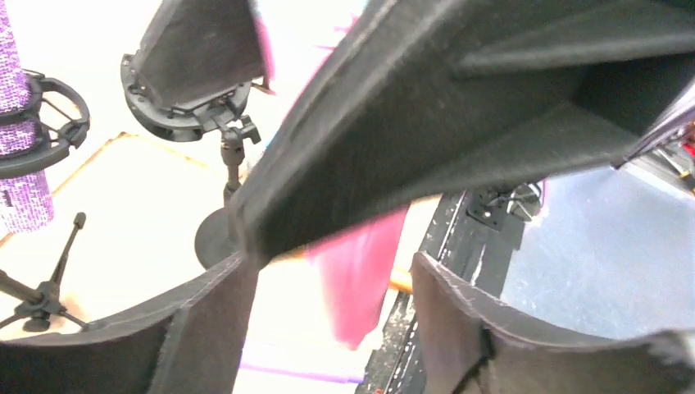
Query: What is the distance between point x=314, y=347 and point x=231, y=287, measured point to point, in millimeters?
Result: 395
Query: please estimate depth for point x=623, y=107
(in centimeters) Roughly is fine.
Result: 7
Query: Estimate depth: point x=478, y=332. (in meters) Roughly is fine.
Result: 0.07
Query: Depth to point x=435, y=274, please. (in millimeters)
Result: 110
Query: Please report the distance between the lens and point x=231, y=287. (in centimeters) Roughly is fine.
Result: 10
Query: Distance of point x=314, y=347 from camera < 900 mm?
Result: Yes
